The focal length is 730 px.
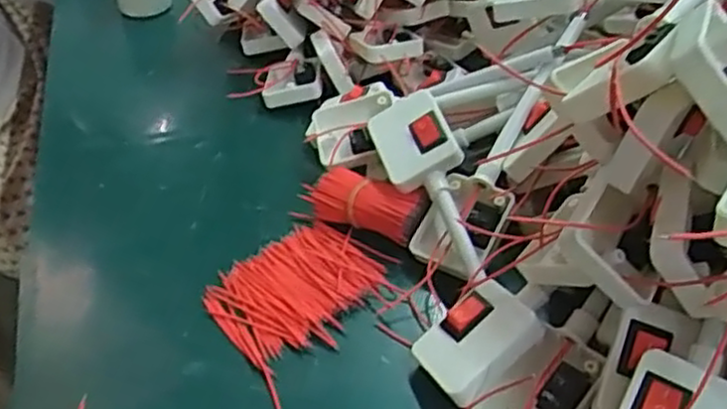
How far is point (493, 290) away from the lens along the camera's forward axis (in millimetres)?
304

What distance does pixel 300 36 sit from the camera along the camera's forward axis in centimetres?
48.9

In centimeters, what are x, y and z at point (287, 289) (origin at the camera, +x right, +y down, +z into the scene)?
(-3.6, 4.0, 34.4)

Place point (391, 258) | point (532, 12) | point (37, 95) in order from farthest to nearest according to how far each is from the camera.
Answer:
point (37, 95), point (532, 12), point (391, 258)

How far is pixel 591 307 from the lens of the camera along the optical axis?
0.289 m

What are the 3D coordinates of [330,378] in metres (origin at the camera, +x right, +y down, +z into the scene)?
(-0.014, 0.074, 0.309)

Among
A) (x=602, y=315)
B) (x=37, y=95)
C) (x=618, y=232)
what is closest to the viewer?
(x=618, y=232)

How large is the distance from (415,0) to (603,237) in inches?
9.90

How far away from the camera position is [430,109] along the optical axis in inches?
14.61

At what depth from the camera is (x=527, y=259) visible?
29.4cm

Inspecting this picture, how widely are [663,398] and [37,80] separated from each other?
818 millimetres

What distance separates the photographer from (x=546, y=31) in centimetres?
41.4

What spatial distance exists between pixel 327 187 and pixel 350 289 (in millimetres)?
60

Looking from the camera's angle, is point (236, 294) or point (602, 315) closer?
point (602, 315)

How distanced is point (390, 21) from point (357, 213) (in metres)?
0.171

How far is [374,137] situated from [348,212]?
0.141 feet

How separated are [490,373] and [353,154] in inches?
6.21

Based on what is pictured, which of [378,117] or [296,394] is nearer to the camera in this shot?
[296,394]

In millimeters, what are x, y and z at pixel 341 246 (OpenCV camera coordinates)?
(-11, 21, 366)

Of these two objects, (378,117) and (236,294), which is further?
(378,117)

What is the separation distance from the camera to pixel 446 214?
35.2 cm

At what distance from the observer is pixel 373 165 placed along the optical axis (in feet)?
1.306

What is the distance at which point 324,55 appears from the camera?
0.456 m
